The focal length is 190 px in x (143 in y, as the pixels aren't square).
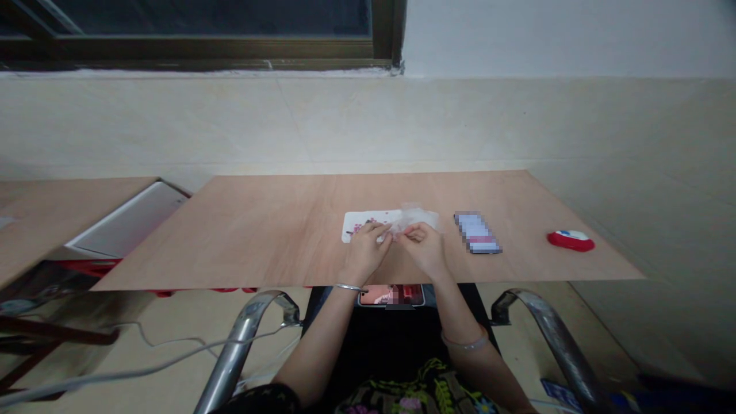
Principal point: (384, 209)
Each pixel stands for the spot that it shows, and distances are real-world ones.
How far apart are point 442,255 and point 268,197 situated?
604 millimetres

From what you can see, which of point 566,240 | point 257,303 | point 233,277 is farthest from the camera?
point 566,240

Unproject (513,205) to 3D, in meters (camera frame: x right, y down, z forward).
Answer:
(0.398, -0.016, 0.577)

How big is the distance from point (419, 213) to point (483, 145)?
0.387 meters

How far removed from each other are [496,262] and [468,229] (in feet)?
0.399

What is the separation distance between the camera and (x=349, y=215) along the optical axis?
0.564 meters

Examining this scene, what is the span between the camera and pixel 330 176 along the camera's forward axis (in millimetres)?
744

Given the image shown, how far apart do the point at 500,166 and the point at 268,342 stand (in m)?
1.025

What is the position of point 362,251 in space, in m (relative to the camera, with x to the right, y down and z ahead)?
(-0.032, 0.087, 0.292)

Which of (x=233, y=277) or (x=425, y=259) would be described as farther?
(x=233, y=277)

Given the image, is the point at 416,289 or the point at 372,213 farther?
the point at 372,213

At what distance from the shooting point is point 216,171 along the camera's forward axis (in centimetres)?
69.5

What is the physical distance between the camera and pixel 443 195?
625 millimetres

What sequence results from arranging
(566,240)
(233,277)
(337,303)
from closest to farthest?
1. (337,303)
2. (233,277)
3. (566,240)

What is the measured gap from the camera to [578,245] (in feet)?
1.504

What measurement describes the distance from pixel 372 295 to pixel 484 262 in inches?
11.14

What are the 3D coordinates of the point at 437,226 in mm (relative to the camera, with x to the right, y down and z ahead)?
(150, 64, 520)

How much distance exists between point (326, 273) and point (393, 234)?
0.216 meters

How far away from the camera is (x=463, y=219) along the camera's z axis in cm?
53.4

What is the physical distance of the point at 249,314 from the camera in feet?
1.043

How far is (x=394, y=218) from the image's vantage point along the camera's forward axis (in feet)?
1.777

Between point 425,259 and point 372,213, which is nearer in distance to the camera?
point 425,259

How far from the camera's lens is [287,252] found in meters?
0.473
